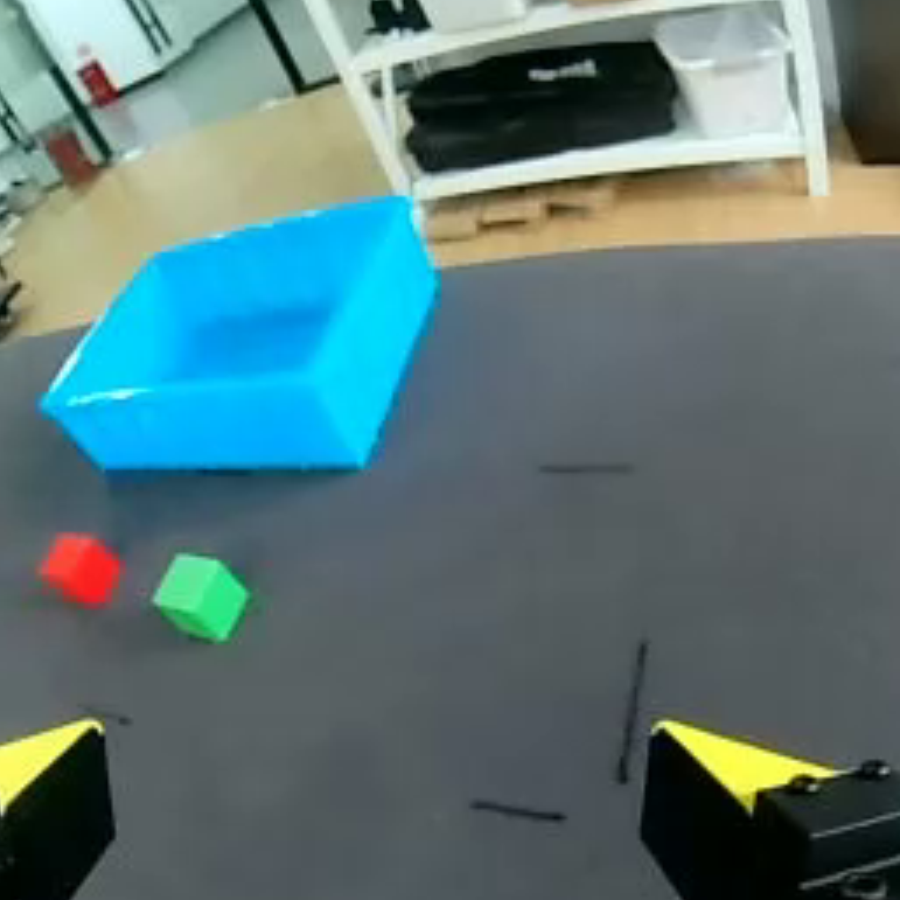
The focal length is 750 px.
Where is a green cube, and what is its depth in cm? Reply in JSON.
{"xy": [197, 593], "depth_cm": 35.2}
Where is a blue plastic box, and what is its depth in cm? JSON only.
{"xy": [250, 348], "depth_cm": 53.1}
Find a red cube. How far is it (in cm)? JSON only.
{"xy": [78, 572], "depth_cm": 40.6}
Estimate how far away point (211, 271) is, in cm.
52.7
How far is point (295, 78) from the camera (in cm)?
327.5
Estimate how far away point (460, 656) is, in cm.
30.8
